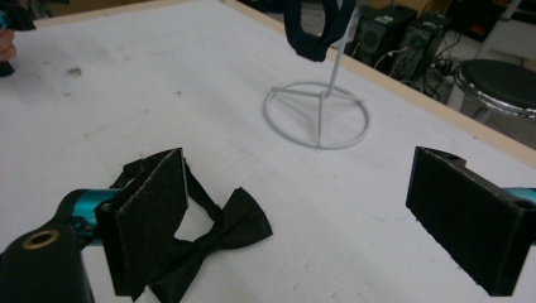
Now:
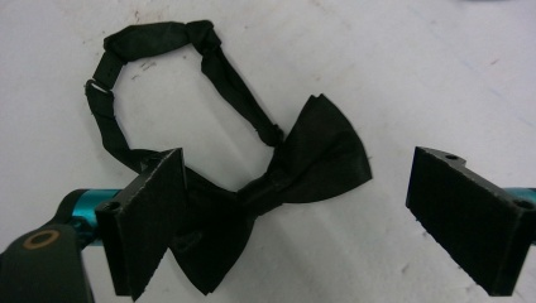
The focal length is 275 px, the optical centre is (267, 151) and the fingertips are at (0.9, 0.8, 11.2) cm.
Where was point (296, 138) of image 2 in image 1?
[227, 209]
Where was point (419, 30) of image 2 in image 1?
[296, 162]
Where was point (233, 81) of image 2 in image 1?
[197, 186]
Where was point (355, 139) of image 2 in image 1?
[261, 212]
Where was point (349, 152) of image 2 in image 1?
[257, 217]
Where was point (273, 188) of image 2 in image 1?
[215, 236]
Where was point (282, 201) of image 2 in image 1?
[220, 246]
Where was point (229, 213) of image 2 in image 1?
[188, 252]
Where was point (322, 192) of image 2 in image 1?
[243, 240]
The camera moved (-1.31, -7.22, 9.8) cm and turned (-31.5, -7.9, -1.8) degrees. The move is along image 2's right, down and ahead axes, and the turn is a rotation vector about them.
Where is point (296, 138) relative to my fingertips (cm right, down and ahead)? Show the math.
In image 1: (227, 209)
Lens distortion: small
Corrected for the turn = (227, 209) rotated by (31.5, 7.9, 1.8) degrees = (266, 52)
Disparity in y = 52 - 138 = -86 px
Pixels from centre = 52 - 151 = -99 px
Depth = (focal length * move down - pixels from centre * move ahead) / disparity = (275 * (-7.22) - (-99) * 9.8) / (-86) = (-1985.5 - (-970.2)) / (-86) = -1015.3 / (-86) = 11.8 cm
Right of the camera = (x - centre x) * depth / focal length = (296 - 267) * 11.8 / 275 = 1.2 cm
Down from the camera = (y - centre y) * depth / focal length = (138 - 151) * 11.8 / 275 = -0.6 cm
From the fingertips = (right, down, depth) - fingertips = (1.2, -0.6, 11.8) - (0.9, 0.8, 11.2) = (0.3, -1.4, 0.6) cm
Would the fingertips close on that exact spot? maybe
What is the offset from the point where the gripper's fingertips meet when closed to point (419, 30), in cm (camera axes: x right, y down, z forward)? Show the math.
In image 1: (296, 162)
Lens distortion: small
Corrected for the turn = (296, 162) rotated by (31.5, 7.9, 1.8) degrees = (346, -3)
Disparity in x = 346 - 419 = -73 px
Pixels from centre = 346 - 267 = 79 px
Depth = (focal length * move right - pixels from centre * move ahead) / disparity = (275 * (-1.31) - 79 * 9.8) / (-73) = (-360.25 - 774.2) / (-73) = -1134.45 / (-73) = 15.5 cm
Right of the camera = (x - centre x) * depth / focal length = (419 - 267) * 15.5 / 275 = 8.6 cm
Down from the camera = (y - centre y) * depth / focal length = (30 - 151) * 15.5 / 275 = -6.8 cm
From the fingertips = (right, down, depth) - fingertips = (8.6, -6.8, 15.5) - (0.9, 0.8, 11.2) = (7.7, -7.6, 4.3) cm
Would the fingertips close on that exact spot? no
